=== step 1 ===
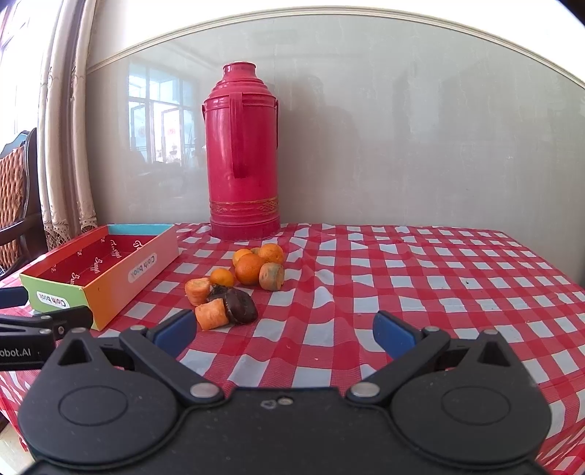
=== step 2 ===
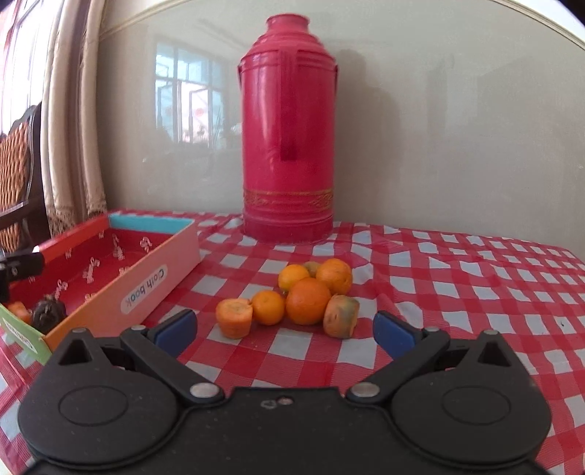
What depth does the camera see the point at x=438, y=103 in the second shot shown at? The camera is 399 millimeters from the point at x=438, y=103 in the second shot shown.
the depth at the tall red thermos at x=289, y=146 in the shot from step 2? Looks like 338 millimeters.
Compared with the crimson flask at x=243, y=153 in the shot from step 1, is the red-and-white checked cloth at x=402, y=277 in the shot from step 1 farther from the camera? no
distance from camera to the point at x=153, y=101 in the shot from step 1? It's 616 millimeters away.
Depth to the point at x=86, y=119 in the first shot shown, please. The camera is 655 millimeters from the point at x=86, y=119 in the first shot shown.
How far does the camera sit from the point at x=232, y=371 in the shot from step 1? Somewhere near 214 millimeters.
